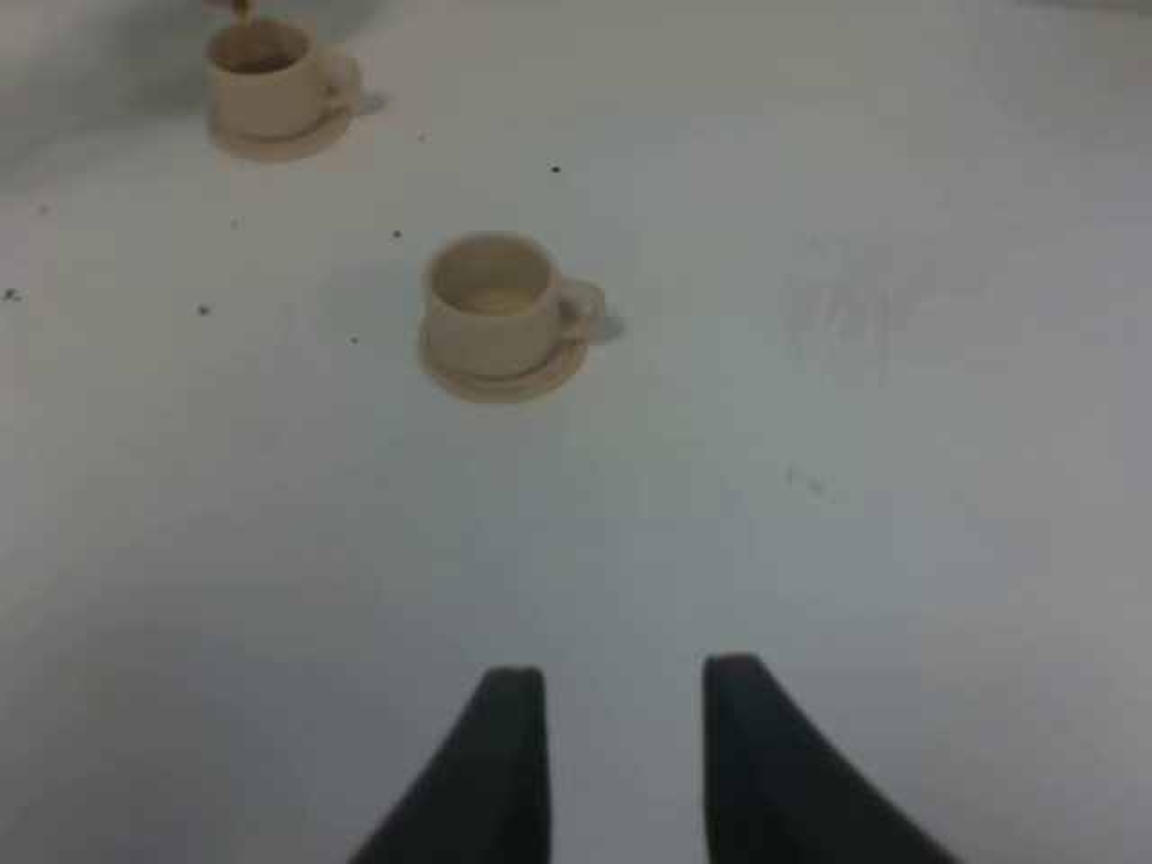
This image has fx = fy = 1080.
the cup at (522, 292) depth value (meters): 0.470
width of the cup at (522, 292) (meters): 0.077
